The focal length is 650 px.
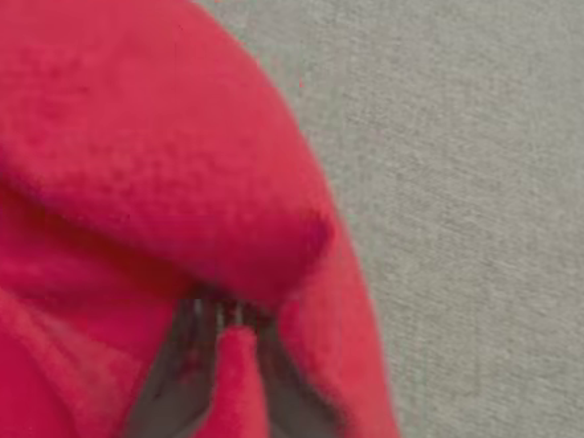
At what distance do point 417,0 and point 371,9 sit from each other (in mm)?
22

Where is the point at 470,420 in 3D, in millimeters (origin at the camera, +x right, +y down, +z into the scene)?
(39, 45, 149)

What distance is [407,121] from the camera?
191 mm

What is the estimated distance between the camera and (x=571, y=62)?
0.793 feet

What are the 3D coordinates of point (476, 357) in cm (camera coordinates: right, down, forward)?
(4.2, 3.3, 15.8)

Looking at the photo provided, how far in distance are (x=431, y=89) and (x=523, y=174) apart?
36 mm

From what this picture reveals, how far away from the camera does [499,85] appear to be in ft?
0.713

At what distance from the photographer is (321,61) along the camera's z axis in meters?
0.190

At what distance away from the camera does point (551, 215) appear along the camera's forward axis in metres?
0.194

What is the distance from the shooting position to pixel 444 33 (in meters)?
0.222

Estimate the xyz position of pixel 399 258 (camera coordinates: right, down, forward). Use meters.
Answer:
(0.025, 0.010, 0.164)

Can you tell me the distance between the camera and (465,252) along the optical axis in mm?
174

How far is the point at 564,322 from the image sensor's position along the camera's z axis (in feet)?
0.572

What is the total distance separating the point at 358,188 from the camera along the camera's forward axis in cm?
17.0
